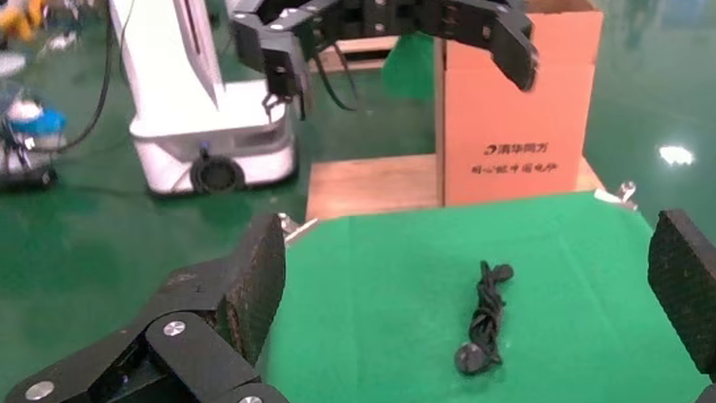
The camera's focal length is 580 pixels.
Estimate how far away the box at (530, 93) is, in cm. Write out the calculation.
True size ≈ 39.8 cm
Endpoints: (438, 93), (590, 93)
Size in the image = 590 − 438 = 152 px
Distance = focal length × true size ÷ size in the image = 580 × 39.8 ÷ 152 = 151.9 cm
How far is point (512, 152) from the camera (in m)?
1.62
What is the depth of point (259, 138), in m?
2.12
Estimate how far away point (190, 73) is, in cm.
205.9
